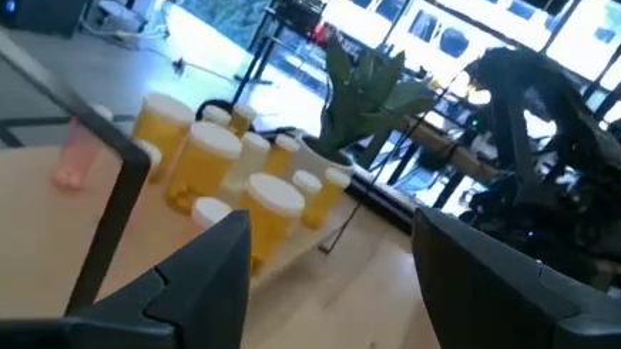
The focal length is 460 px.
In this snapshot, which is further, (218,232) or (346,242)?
(346,242)

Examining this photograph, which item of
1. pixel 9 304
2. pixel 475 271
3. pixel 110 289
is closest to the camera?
pixel 475 271

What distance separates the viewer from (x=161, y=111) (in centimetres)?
36.0

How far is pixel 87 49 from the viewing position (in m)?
3.199

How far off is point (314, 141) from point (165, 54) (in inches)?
151.85

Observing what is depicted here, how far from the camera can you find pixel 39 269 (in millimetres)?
251

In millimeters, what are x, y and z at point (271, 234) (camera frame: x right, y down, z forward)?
(-29, 44, 343)

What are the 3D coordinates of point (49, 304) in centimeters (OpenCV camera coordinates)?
(-13.6, 6.7, 23.6)

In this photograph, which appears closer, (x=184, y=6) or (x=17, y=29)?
(x=17, y=29)

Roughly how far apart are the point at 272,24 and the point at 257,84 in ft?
1.777

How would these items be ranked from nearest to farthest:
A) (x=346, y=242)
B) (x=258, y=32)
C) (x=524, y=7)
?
(x=346, y=242), (x=524, y=7), (x=258, y=32)

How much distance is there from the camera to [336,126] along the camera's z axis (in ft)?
2.032

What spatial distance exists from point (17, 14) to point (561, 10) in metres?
3.739

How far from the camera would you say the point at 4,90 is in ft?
6.934

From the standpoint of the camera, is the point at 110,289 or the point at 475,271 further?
the point at 110,289

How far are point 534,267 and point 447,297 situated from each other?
18 mm

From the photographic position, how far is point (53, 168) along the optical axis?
0.335 m

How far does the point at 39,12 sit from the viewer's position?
2.896 meters

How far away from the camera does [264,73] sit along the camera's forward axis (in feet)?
13.372

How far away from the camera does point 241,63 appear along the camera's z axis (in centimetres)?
414.9

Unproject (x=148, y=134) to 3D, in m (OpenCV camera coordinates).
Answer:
(-0.128, -0.032, 0.357)

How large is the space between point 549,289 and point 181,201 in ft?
1.083

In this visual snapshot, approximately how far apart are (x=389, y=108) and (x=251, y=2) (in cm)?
376.6
